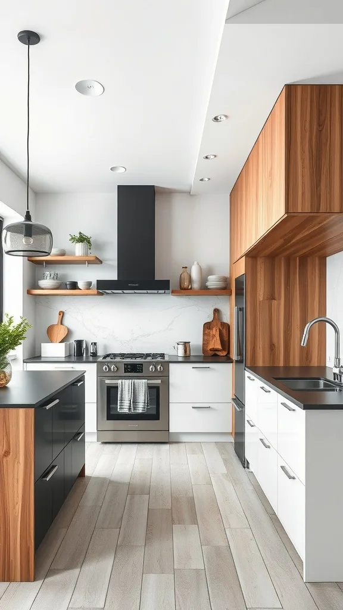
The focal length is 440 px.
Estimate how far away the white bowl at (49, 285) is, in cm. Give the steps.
Edge pixels: (37, 284), (61, 284)
Real size: about 25.8 cm
Apparent size = 61 - 37 = 24 px
Distance = focal length * real size / apparent size = 440 * 25.8 / 24 = 473.0 cm
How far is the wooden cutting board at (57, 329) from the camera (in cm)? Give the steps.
Edge pixels: (64, 313), (47, 336)
Real size: about 32.5 cm
Apparent size = sqrt((64 - 47)^2 + (336 - 313)^2) = 29 px
Distance = focal length * real size / apparent size = 440 * 32.5 / 29 = 493.1 cm
